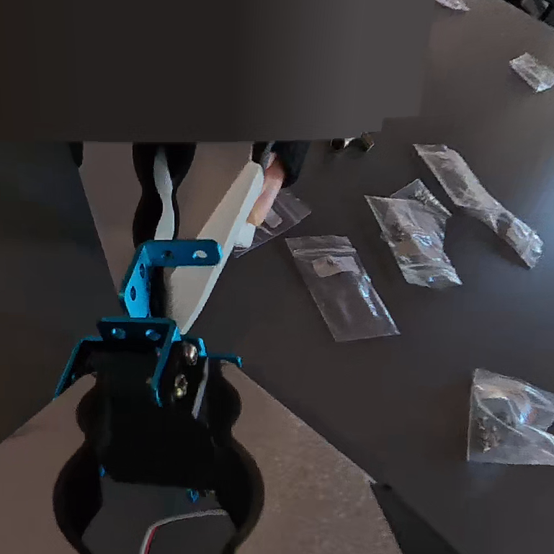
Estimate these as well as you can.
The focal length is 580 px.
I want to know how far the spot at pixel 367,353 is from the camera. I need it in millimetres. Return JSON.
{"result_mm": 283}

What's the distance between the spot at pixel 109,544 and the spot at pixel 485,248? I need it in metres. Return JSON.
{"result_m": 0.313}

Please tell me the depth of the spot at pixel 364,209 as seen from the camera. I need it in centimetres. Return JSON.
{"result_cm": 36.3}

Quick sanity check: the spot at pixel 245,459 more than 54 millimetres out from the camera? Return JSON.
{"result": true}

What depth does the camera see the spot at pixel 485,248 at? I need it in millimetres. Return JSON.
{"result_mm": 403}

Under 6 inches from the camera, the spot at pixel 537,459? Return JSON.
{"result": false}

